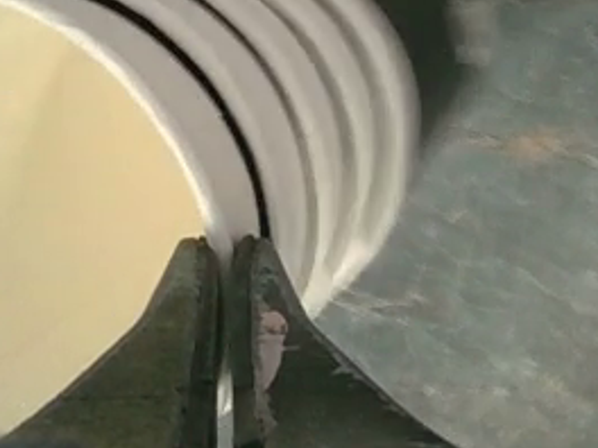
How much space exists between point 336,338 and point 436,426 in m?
0.052

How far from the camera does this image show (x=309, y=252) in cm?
18.1

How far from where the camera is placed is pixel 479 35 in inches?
13.22

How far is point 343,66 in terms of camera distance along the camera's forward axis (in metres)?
0.202

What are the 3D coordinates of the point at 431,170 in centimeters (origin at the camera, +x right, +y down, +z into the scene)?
(4.7, -2.0, 35.6)

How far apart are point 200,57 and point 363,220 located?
0.234 feet

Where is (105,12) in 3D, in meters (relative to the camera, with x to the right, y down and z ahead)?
(-0.031, -0.034, 0.151)

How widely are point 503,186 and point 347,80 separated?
164 millimetres

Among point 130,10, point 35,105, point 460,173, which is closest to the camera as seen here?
point 130,10

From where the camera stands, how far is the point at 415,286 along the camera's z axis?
14.68 inches

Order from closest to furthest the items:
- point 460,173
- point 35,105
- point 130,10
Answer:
1. point 130,10
2. point 35,105
3. point 460,173

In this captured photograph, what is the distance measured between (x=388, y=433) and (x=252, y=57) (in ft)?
0.328

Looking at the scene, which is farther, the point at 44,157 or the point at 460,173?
the point at 460,173

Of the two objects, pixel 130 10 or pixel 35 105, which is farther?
pixel 35 105

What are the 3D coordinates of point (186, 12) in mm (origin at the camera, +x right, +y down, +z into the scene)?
(-19, -36, 162)

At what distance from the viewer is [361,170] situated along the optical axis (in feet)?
0.664

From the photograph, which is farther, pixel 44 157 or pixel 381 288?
pixel 381 288

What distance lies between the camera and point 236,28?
0.559ft

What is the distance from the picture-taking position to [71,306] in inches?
8.23

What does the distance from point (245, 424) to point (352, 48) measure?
140 mm

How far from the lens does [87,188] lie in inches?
8.68

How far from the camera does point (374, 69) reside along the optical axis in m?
0.222
